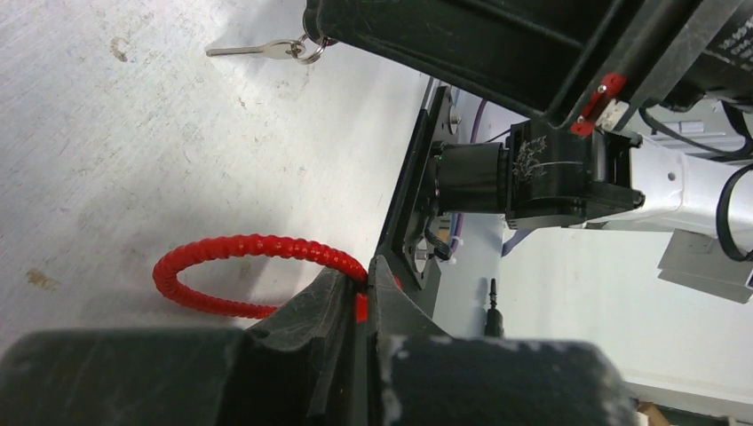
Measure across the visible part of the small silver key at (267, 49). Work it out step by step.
Real size ≈ 3.4 cm
Edge pixels: (208, 49), (305, 49)
Size in the image = 305 - 208 = 97 px
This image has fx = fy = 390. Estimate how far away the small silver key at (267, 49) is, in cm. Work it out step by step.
Distance = focal length · real size / size in the image = 390 · 3.4 / 97 = 13.7 cm
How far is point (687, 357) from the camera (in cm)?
185.8
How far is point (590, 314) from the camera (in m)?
2.10
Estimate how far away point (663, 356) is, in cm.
189.2
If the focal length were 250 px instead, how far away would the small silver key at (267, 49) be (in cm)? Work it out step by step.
Distance = focal length · real size / size in the image = 250 · 3.4 / 97 = 8.8 cm
